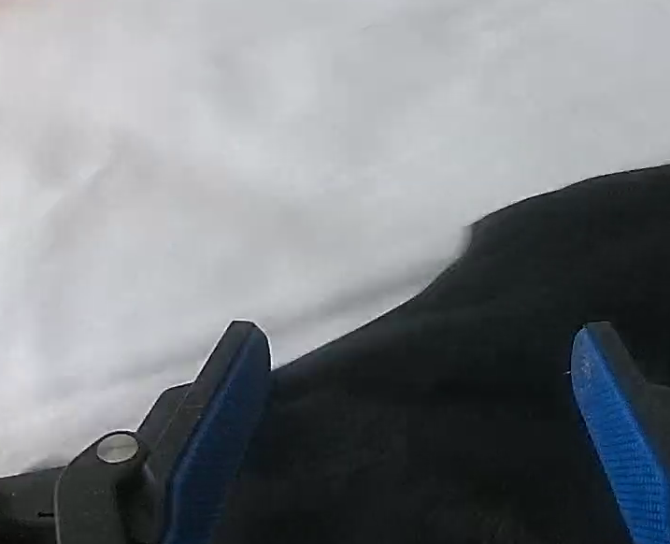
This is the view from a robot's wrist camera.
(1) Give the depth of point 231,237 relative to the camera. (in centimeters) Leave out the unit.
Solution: 33.3
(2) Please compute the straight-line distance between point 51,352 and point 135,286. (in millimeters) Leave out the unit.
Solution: 64
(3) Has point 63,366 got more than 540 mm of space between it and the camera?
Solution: No.
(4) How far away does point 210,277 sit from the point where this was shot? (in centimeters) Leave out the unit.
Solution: 31.7
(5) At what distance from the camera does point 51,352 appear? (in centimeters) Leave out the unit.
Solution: 30.4
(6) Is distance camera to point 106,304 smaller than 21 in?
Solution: Yes.
